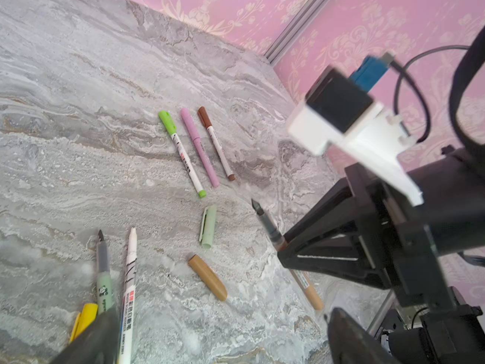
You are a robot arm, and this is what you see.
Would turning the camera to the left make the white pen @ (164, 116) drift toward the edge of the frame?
no
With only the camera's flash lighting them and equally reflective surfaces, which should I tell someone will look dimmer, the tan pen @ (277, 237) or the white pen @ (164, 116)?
the white pen
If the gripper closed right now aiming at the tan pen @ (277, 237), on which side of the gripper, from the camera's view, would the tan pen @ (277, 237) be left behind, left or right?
right
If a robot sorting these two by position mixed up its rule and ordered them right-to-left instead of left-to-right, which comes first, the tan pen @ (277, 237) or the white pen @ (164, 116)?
the tan pen
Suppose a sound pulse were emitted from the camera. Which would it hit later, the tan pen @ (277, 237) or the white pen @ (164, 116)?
the white pen
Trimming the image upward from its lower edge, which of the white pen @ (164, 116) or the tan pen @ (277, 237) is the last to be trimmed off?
the white pen
